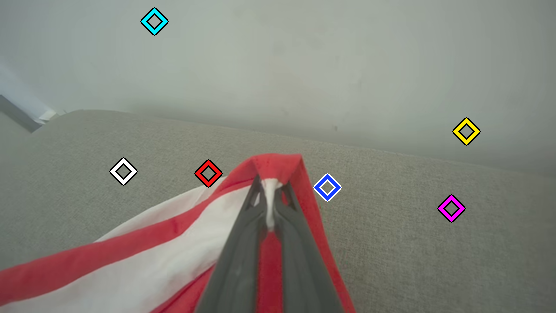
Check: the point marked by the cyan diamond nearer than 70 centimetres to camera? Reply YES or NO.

YES

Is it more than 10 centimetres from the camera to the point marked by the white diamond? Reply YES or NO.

YES

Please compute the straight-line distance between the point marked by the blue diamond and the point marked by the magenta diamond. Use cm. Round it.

9 centimetres

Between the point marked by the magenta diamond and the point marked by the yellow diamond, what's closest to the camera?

the point marked by the magenta diamond

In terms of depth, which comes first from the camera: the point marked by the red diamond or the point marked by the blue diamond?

the point marked by the blue diamond

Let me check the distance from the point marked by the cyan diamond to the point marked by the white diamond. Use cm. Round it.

27 centimetres

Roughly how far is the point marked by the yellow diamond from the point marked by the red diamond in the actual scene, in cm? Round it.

36 centimetres

